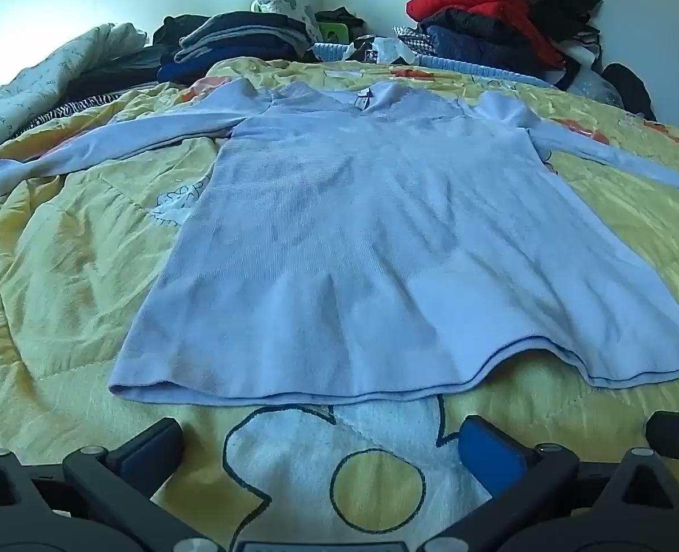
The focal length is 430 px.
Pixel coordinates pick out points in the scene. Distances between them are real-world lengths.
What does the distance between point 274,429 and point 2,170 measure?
1.460 ft

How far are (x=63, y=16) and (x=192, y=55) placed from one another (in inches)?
55.15

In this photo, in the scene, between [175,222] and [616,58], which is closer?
[175,222]

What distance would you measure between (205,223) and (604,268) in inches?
9.51

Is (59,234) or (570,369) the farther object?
(59,234)

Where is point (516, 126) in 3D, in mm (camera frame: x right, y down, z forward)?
(205, -178, 448)

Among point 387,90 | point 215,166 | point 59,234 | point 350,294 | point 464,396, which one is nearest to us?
point 464,396

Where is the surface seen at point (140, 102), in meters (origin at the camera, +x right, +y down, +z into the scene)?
(-0.312, -0.287, 0.594)

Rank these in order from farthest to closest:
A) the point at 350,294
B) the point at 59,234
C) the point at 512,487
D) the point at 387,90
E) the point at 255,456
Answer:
the point at 387,90, the point at 59,234, the point at 350,294, the point at 255,456, the point at 512,487

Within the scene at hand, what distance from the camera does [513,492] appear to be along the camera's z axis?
7.2 cm

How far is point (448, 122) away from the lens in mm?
443

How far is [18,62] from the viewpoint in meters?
1.319

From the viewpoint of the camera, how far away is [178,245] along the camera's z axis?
21.6 centimetres

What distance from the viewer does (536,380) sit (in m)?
0.160

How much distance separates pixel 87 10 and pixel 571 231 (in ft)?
7.230

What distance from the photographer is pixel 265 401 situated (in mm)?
145

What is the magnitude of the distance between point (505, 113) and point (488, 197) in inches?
9.93

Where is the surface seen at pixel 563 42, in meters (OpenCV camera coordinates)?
(1.009, -1.083, 1.530)

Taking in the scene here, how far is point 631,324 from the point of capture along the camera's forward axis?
18.8cm

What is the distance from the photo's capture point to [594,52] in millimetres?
1623

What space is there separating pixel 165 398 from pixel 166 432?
2.7cm

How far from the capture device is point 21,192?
299 mm

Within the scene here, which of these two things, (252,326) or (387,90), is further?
(387,90)
